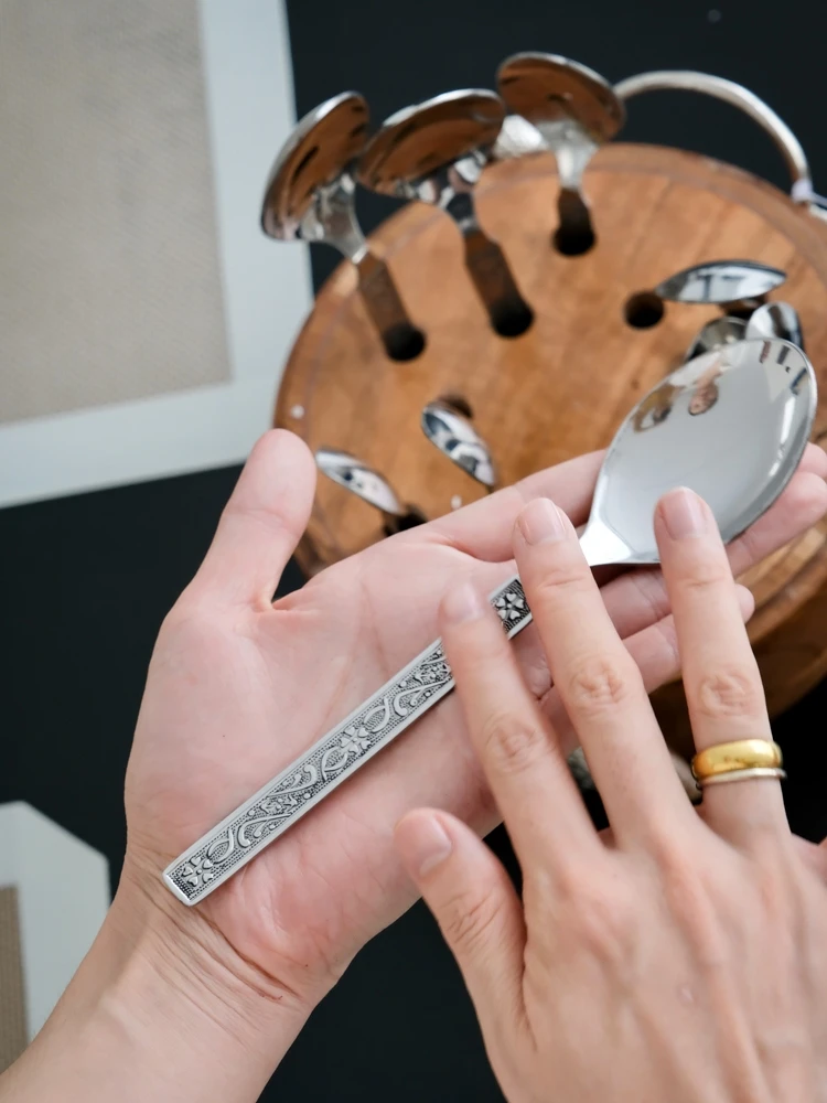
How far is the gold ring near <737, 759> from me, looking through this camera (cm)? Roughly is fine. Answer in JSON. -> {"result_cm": 29}
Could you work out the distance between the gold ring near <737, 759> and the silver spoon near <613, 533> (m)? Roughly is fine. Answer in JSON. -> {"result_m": 0.08}
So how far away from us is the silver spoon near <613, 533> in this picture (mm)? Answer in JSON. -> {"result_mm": 341}
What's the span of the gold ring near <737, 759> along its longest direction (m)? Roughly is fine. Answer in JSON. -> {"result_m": 0.02}
